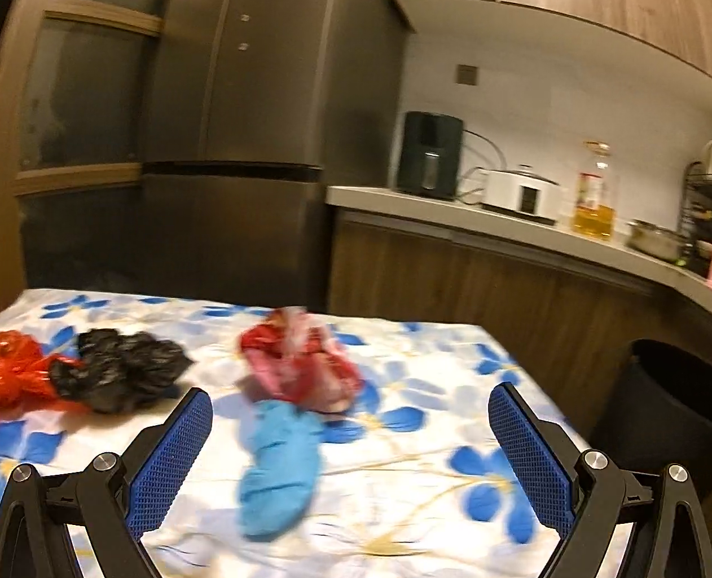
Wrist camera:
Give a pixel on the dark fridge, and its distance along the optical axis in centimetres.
(242, 134), 81.7 cm
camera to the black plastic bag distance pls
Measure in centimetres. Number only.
20.3
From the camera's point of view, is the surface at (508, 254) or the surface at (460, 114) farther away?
surface at (460, 114)
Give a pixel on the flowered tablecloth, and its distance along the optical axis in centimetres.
(412, 512), 18.3 cm
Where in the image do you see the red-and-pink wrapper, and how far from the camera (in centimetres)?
(304, 368), 24.4 cm
